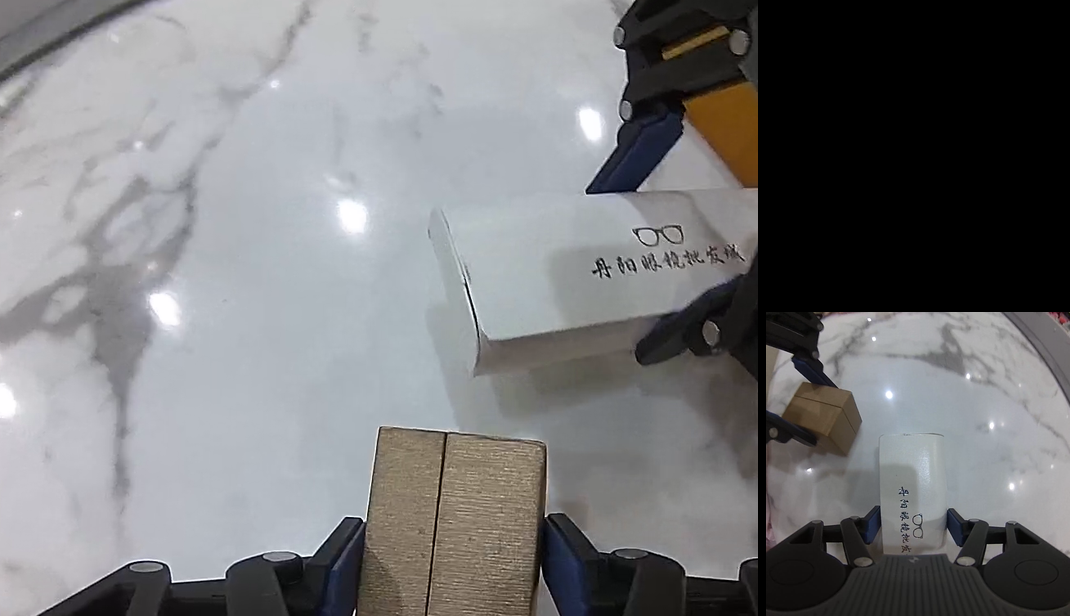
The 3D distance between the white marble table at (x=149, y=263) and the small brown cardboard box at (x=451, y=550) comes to 19.4cm.
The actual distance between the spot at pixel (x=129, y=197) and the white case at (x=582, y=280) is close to 22.0cm.
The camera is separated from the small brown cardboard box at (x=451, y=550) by 12.6cm.
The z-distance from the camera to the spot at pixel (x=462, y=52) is 30.5cm.
